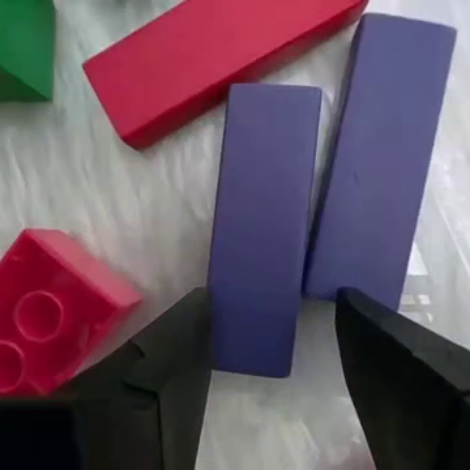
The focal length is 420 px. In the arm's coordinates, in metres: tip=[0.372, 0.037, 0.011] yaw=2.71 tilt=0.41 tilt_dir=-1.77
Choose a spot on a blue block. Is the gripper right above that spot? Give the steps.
Blue block: pixel (263, 209)
Going straight down, the gripper lands at: (277, 306)
Gap right in the picture ≈ -0.003 m
Gap up in the picture ≈ 0.025 m
Picture right, in the arm's axes = (cos(yaw), sin(yaw)) = (cos(2.71), sin(2.71)) = (-0.908, 0.418)
Picture up, in the arm's axes = (-sin(yaw), cos(yaw)) = (-0.418, -0.908)
Move = gap right × picture right + gap up × picture up = -0.003 × (-0.908, 0.418) + 0.025 × (-0.418, -0.908) = (-0.008, -0.024) m
Target = tip + move = (0.372, 0.037) + (-0.008, -0.024) = (0.364, 0.013) m
Length of the move = √((-0.008)² + (-0.024)²) = 0.025 m
Lined up (within 0.02 m)? 0.025 ≥ 0.02, so no
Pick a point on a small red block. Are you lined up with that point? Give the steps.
Small red block: pixel (218, 41)
Going straight down, the gripper lands at: (277, 306)
Gap right in the picture ≈ -0.014 m
Gap up in the picture ≈ 0.069 m
Picture right, in the arm's axes = (cos(yaw), sin(yaw)) = (cos(2.71), sin(2.71)) = (-0.908, 0.418)
Picture up, in the arm's axes = (-sin(yaw), cos(yaw)) = (-0.418, -0.908)
Move = gap right × picture right + gap up × picture up = -0.014 × (-0.908, 0.418) + 0.069 × (-0.418, -0.908) = (-0.016, -0.069) m
Target = tip + move = (0.372, 0.037) + (-0.016, -0.069) = (0.356, -0.032) m
Length of the move = √((-0.016)² + (-0.069)²) = 0.071 m
Lined up (within 0.02 m)? 0.071 ≥ 0.02, so no
